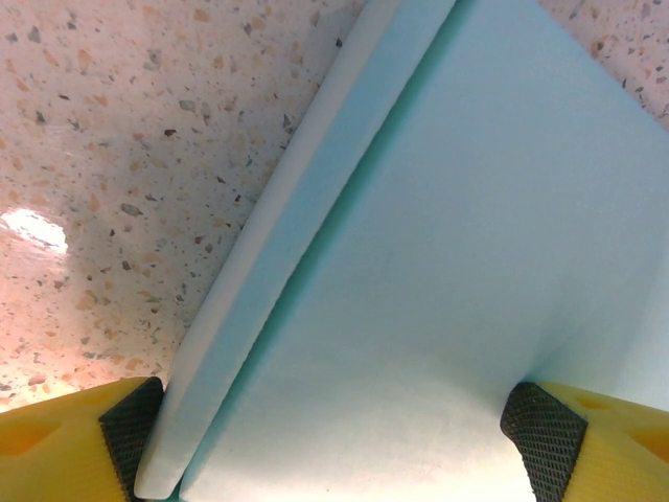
- distance camera the box located at [418, 241]
Use a full sentence.
- Relative to the camera, the box located at [418, 241] sits at a depth of 8 cm.
- In the wrist view, how should the gripper be shifted to sit in line with the box located at [418, 241]? Use a full sentence.
- To point right at the box located at [418, 241], I need to shift 1 cm to the right and 4 cm up.
